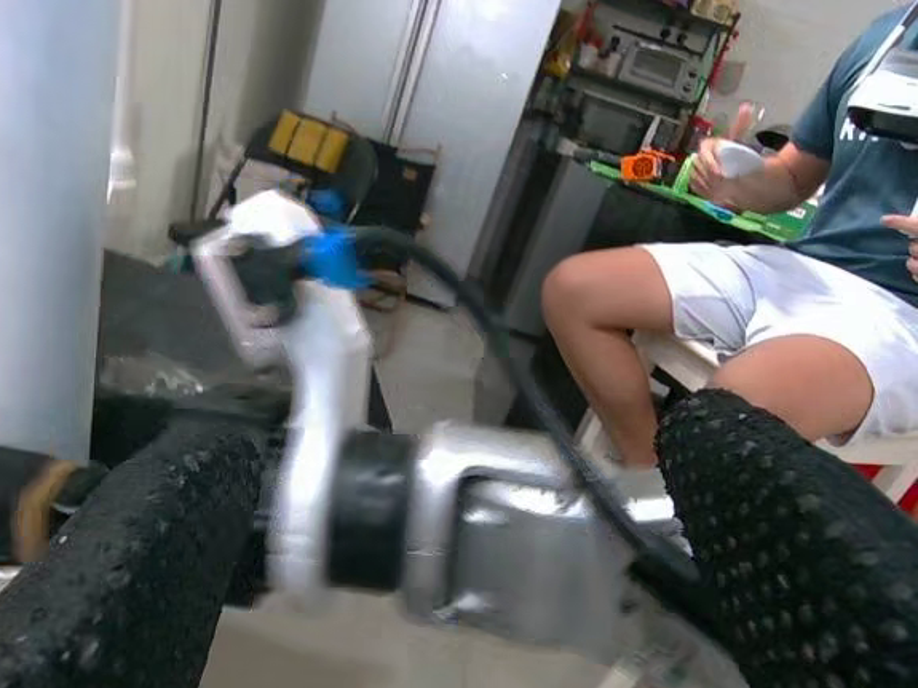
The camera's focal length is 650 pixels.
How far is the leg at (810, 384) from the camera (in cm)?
81.5
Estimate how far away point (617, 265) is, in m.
1.00
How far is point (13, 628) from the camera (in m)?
0.06
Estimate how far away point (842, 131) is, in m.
0.97
